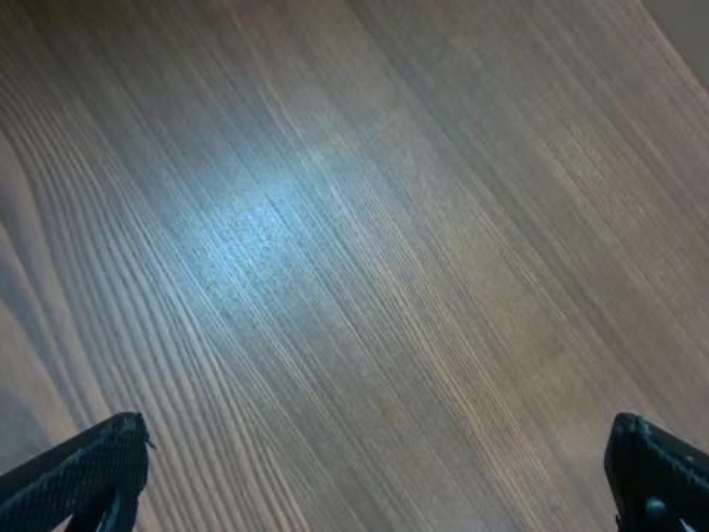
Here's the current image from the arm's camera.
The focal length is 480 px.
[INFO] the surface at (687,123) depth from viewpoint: 0.429 metres.
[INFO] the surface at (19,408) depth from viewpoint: 0.302 metres.
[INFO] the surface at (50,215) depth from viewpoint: 0.333 metres.
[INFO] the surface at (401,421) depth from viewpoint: 0.329 metres.
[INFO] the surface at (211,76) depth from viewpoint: 0.375 metres.
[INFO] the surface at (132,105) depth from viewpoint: 0.360 metres.
